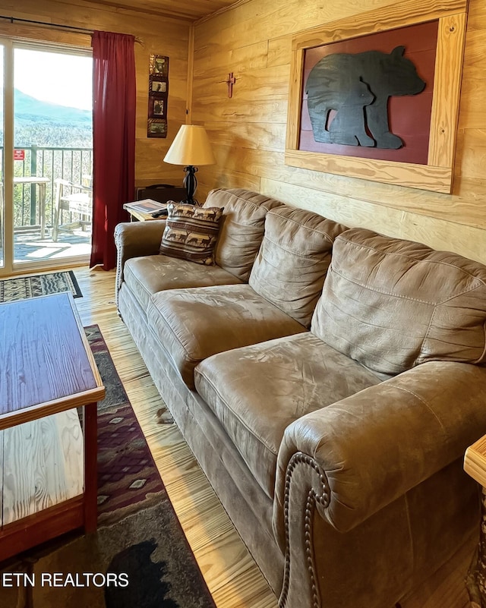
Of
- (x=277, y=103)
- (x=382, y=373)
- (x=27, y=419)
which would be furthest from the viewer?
(x=277, y=103)

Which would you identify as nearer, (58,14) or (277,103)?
(277,103)

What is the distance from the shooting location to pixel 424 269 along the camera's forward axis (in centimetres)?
163

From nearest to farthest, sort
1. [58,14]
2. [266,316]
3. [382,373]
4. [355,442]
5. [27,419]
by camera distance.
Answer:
[355,442] → [27,419] → [382,373] → [266,316] → [58,14]

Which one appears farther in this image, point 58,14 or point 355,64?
point 58,14

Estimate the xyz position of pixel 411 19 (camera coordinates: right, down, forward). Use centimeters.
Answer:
(73, -124, 193)

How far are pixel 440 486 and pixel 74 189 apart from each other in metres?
4.47

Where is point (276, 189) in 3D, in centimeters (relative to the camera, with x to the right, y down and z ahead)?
(23, -78, 303)

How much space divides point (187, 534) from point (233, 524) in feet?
0.55

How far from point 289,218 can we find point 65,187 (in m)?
3.14

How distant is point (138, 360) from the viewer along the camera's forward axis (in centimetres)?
269

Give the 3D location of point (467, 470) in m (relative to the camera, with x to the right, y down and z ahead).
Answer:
(0.46, 0.34, 0.91)

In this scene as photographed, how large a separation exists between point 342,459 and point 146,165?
12.5 feet

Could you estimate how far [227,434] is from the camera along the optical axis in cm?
153

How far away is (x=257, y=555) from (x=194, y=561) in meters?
0.23

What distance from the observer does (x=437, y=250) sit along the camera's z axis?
1.83 metres

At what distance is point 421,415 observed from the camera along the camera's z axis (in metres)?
1.17

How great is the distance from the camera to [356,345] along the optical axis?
5.70 feet

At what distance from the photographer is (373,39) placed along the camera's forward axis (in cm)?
213

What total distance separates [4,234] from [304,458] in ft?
12.2

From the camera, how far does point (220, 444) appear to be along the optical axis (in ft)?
5.13

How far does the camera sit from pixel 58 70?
3.88m

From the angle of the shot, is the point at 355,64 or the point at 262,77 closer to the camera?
the point at 355,64
